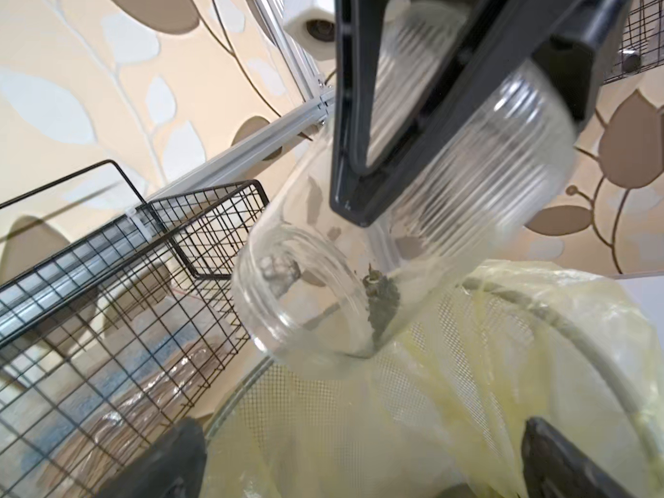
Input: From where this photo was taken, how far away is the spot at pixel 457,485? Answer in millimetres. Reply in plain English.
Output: The camera sees the spot at pixel 457,485 at a depth of 341 millimetres.
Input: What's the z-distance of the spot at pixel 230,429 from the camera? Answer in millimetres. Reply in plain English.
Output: The distance between the lens and the spot at pixel 230,429 is 244 millimetres.
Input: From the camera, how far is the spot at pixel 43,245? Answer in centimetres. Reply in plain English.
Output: Relative to the camera, the spot at pixel 43,245 sits at a depth of 29.6 centimetres.
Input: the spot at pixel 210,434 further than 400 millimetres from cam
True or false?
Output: false
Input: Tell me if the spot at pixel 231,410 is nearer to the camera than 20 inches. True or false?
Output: true
